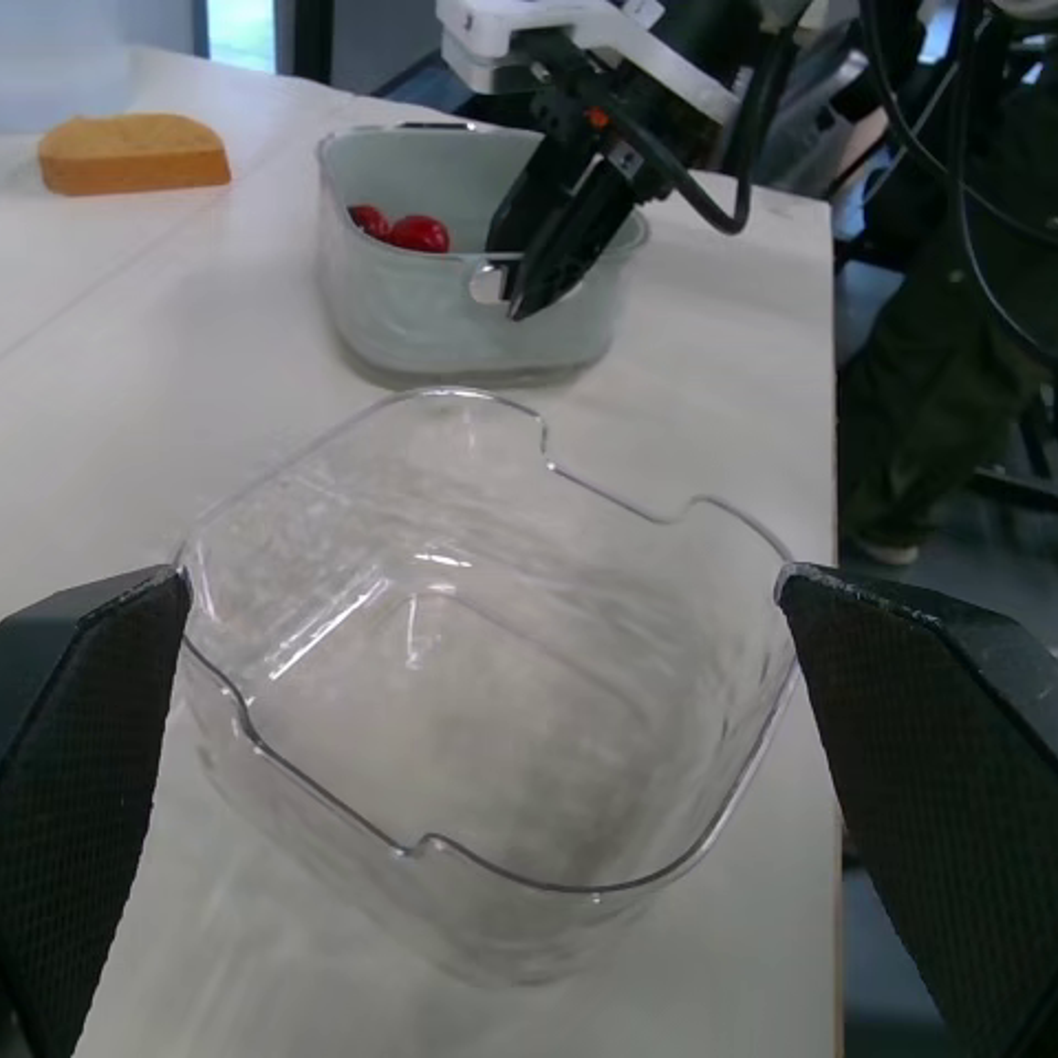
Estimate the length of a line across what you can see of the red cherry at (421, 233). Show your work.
Real size ≈ 3.0 cm
Opposite edges: (392, 228), (449, 238)
Size in the image = √((449 - 392)² + (238 - 228)²) = 58 px
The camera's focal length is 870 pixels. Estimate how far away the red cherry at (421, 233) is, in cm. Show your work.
Distance from the camera = focal length · real size / size in the image = 870 · 3.0 / 58 = 45.0 cm
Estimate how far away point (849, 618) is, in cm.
8.6
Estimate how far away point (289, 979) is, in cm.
22.4
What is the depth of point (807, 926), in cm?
25.1
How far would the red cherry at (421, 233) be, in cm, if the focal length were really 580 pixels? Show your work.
Distance from the camera = focal length · real size / size in the image = 580 · 3.0 / 58 = 30.0 cm
